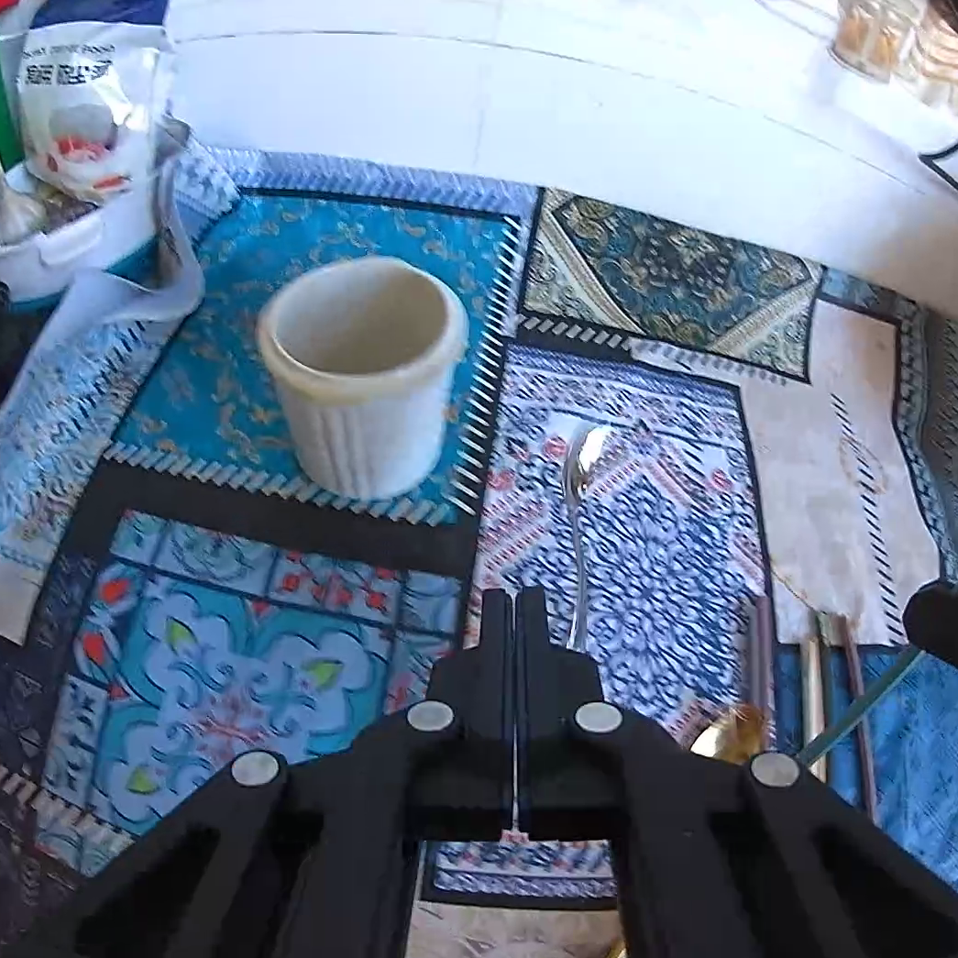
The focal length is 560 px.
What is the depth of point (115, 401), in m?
0.29
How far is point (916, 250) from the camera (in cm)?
36.6
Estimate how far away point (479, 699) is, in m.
0.08
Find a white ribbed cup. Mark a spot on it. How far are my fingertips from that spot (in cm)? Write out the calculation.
Where the fingertips would meet: pixel (514, 611), depth ≈ 13.1 cm
White ribbed cup: pixel (364, 343), depth ≈ 26.2 cm
Forward = object depth − fingertip depth = 26.2 − 13.1 = 13.1 cm
Right of the fingertips ≈ -7.3 cm
Down from the fingertips ≈ -9.4 cm
Total distance = √(forward² + right² + down²) = √(13.1² + (-7.3)² + (-9.4)²) = 17.7 cm
